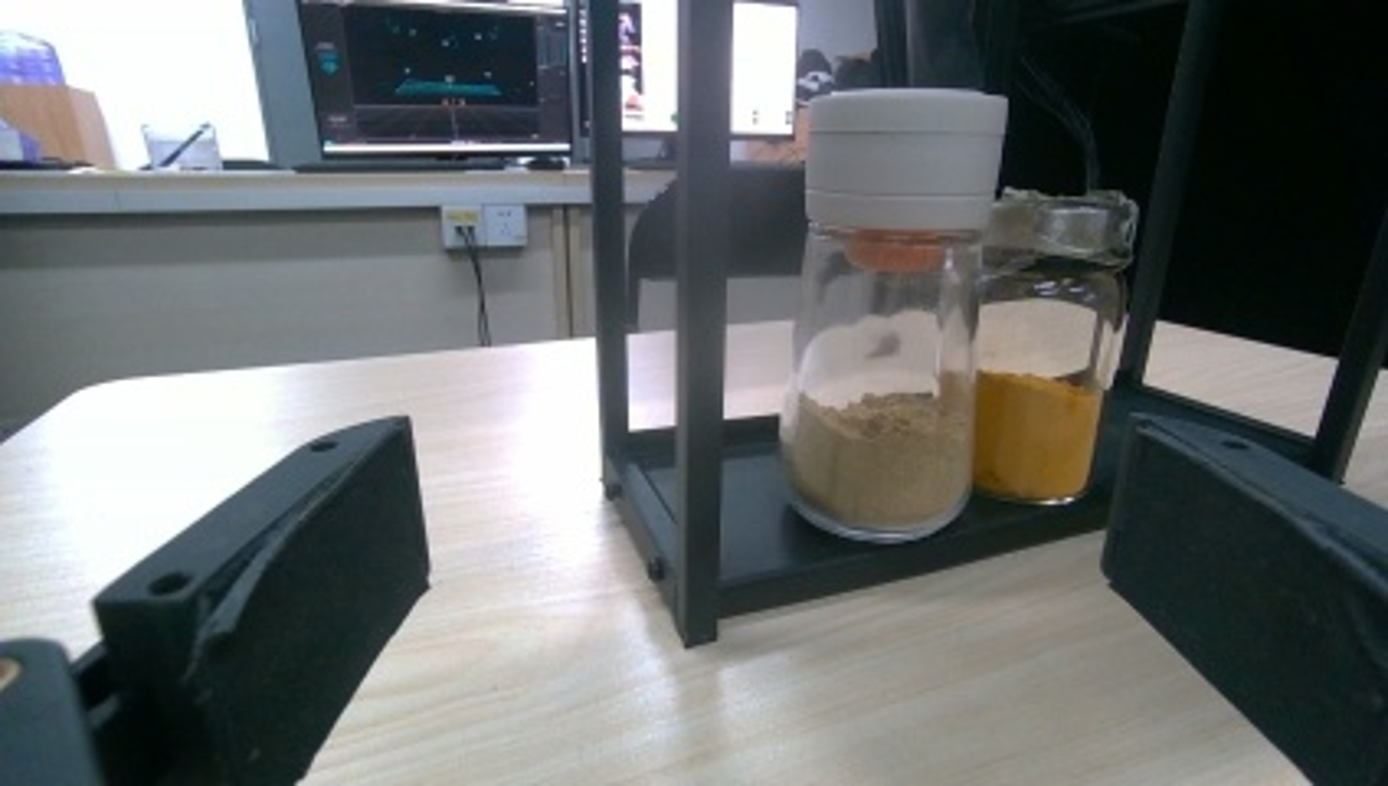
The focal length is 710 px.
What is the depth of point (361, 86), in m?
1.720
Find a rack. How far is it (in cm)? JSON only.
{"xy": [738, 561], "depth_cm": 25.9}
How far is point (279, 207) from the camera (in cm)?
140.2
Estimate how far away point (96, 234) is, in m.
1.319
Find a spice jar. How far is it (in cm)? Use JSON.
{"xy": [905, 142], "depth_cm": 21.1}
